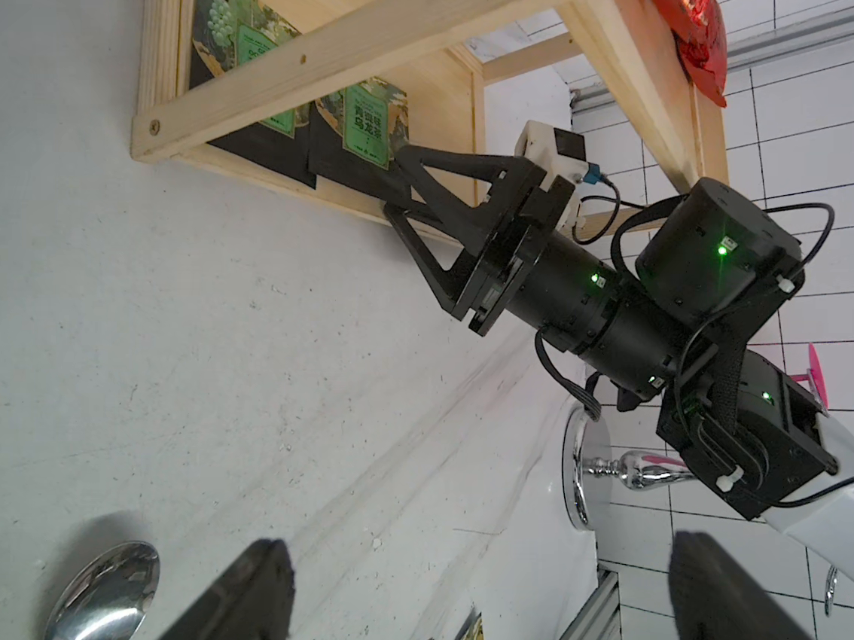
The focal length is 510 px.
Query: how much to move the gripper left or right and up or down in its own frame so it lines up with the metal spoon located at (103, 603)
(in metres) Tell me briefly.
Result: Go 0.140 m left and 0.106 m down.
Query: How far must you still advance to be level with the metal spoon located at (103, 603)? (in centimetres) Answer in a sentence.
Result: Measured along the approach axis, the fingertips are short of the metal spoon located at (103, 603) by 5.7 cm.
